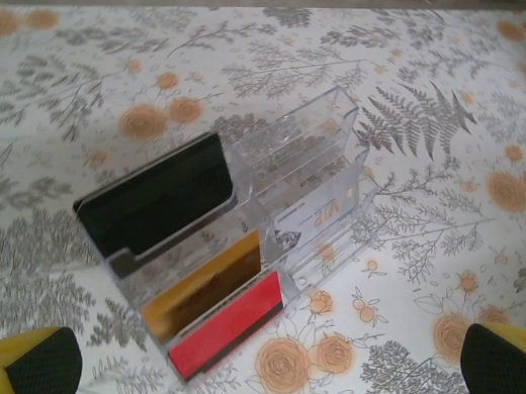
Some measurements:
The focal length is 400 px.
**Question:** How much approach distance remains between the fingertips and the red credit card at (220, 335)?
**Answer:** 0.122 metres

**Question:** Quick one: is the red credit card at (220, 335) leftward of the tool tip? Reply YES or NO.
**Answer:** YES

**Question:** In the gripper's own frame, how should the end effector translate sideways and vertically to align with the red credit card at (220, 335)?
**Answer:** 0.030 metres to the left, then 0.120 metres down

